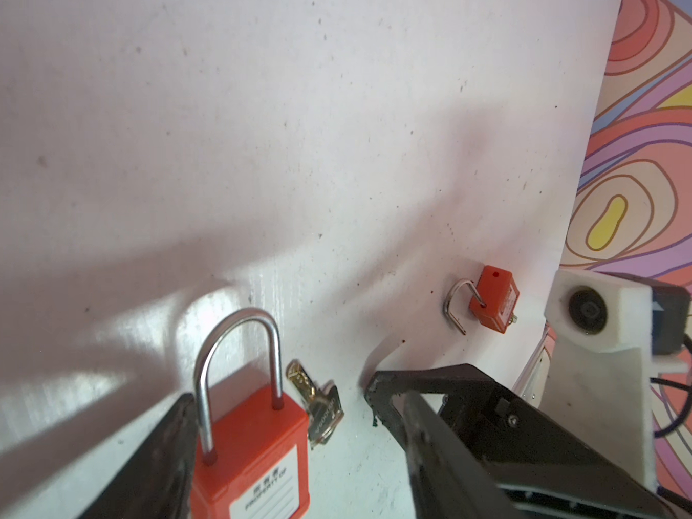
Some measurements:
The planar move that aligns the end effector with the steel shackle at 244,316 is 17mm left and 14mm up.
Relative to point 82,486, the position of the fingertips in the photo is higher.
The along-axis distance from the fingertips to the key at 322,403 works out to 43mm.
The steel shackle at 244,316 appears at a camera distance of 108mm.
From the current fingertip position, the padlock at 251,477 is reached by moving 14mm left, 24mm down and 1mm back.
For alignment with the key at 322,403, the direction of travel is right.
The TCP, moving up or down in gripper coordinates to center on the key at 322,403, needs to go 51mm down.
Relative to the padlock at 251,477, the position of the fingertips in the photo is higher.
